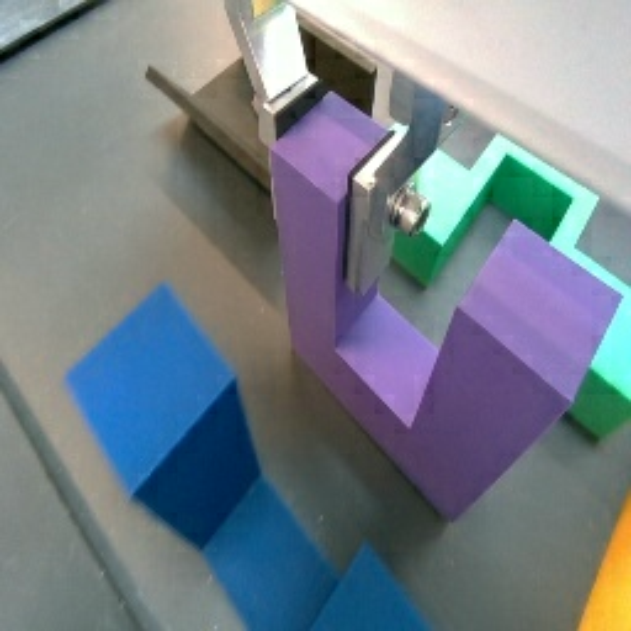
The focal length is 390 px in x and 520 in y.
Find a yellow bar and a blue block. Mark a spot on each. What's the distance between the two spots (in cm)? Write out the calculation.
Yellow bar: pixel (610, 602), depth ≈ 14.9 cm
Blue block: pixel (156, 395), depth ≈ 9.0 cm
Gap in the image plane ≈ 16.9 cm
Depth gap = 14.9 − 9.0 = 5.9 cm
Total distance = √(gap in the image plane² + depth gap²) = √(16.9² + 5.9²) = 17.9 cm
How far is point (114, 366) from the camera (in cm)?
9.3
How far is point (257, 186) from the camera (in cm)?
25.6
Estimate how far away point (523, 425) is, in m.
0.10
